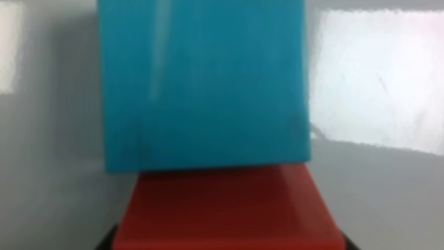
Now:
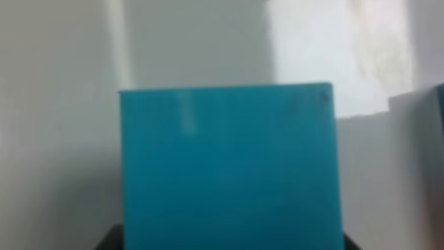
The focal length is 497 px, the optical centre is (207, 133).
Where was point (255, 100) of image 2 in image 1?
moved
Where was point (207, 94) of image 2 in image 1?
moved
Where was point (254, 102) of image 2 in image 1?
moved
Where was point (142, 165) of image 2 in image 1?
moved
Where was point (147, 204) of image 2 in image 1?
moved
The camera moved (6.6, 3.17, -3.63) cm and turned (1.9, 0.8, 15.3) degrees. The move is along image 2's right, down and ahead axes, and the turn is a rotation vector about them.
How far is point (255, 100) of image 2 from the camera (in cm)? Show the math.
Same point in image 1: it moved, so can't triangulate
Estimated depth ≈ 10.8 cm
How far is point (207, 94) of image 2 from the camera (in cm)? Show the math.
Same point in image 1: it moved, so can't triangulate
Estimated depth ≈ 10.7 cm
